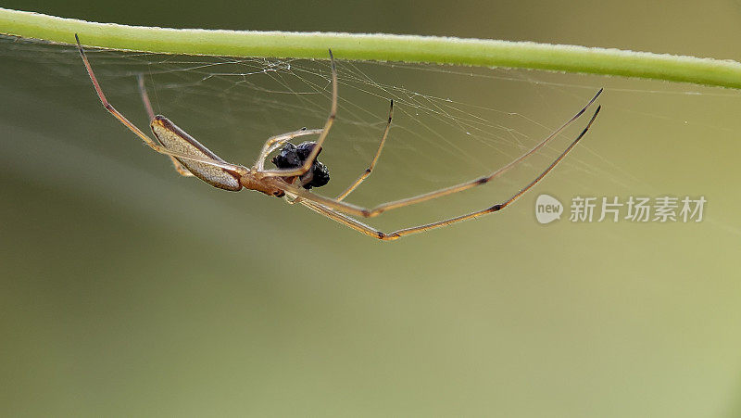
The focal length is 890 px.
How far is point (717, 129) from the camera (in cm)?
6.2
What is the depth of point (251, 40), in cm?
3.2
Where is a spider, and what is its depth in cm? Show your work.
Position in the image: (308, 168)
Edge pixels: (101, 101), (527, 190)
Span in pixels = sqrt((527 - 101)^2 + (190 - 101)^2) = 435 px
True span ≈ 2.4 cm
Depth = focal length * true span / span in pixels = 890 * 2.4 / 435 = 4.9 cm
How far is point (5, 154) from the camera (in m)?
0.072
